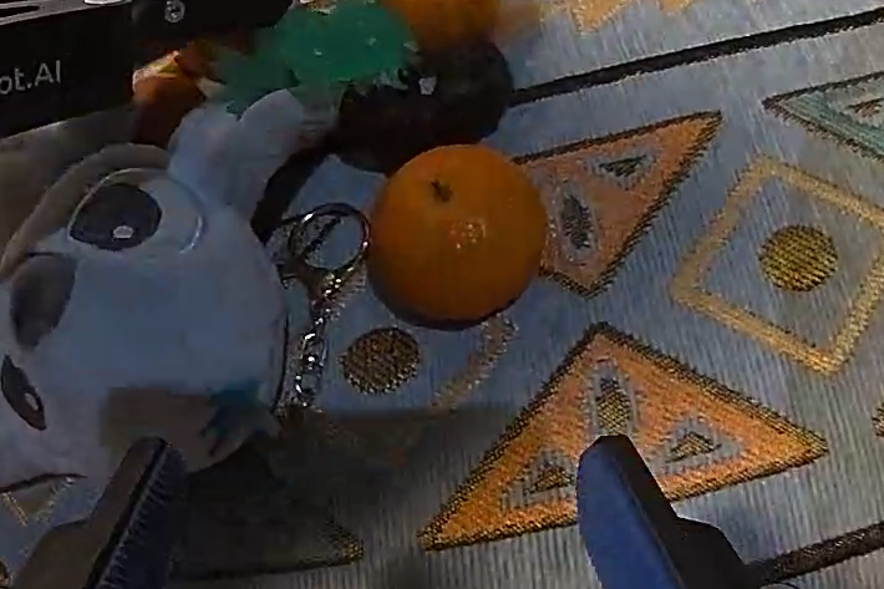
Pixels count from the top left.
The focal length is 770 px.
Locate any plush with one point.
131,306
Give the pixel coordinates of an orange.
457,232
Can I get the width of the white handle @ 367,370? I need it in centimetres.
This photo doesn't show any white handle.
